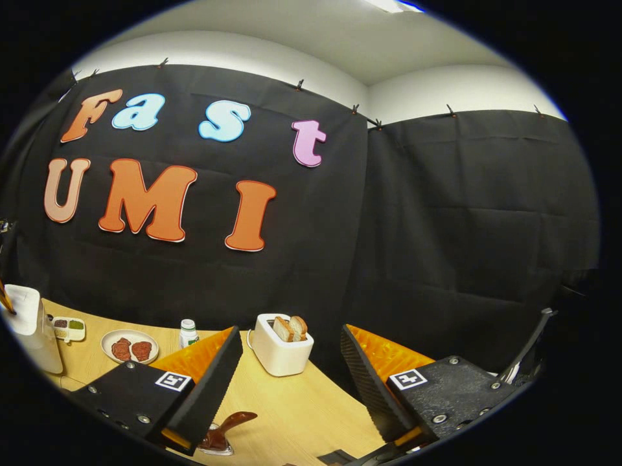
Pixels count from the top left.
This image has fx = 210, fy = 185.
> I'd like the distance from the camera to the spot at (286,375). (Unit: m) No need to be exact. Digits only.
0.46
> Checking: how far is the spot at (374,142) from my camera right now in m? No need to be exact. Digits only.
1.10
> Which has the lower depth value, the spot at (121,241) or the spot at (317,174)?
spot at (121,241)
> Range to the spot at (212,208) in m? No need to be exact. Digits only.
0.69
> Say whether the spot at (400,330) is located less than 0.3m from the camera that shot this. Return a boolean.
false
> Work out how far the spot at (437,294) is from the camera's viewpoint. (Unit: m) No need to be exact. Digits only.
0.64
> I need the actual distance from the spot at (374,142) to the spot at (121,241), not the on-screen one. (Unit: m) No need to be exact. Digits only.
1.38
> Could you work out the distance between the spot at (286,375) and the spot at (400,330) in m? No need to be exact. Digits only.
0.49
